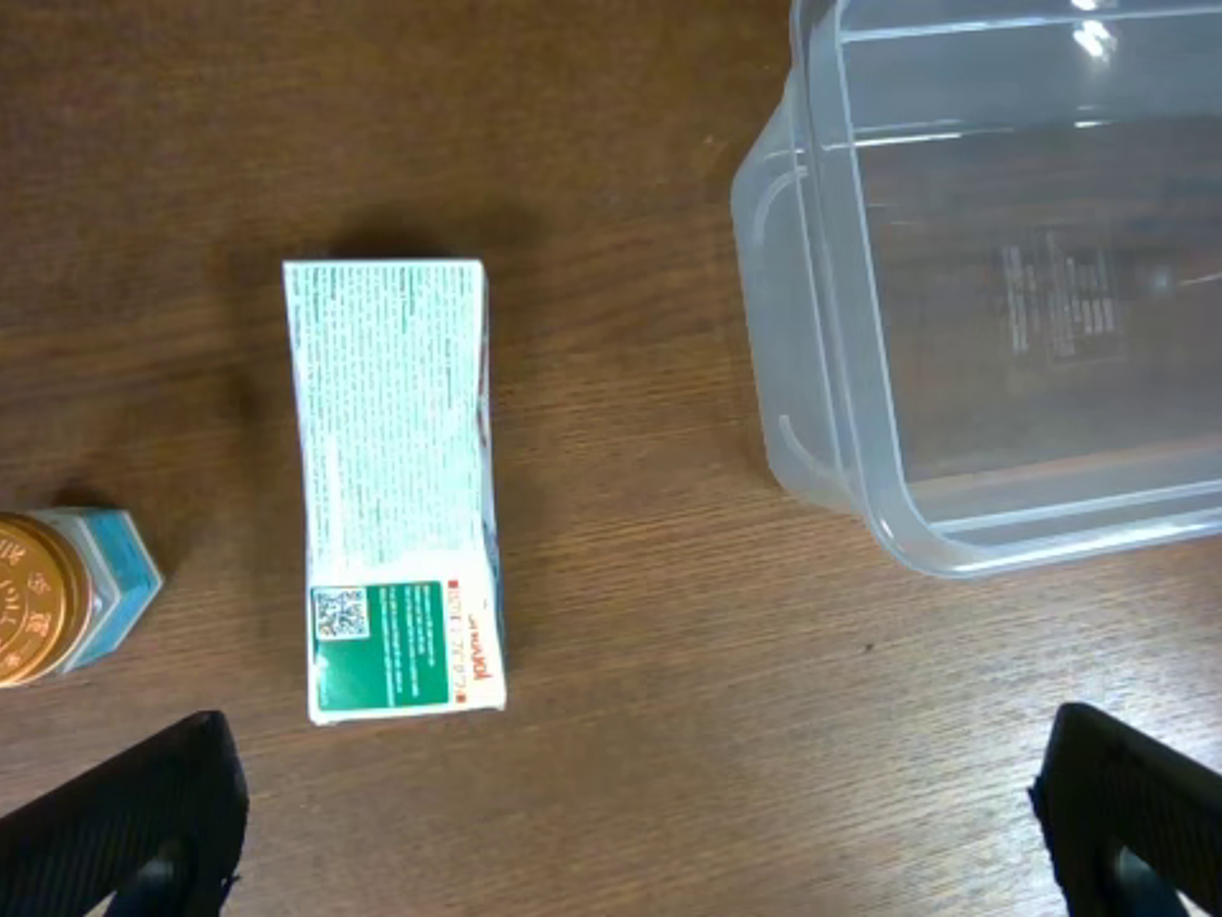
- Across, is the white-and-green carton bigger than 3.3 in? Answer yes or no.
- no
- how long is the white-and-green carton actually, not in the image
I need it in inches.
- 4.6 in
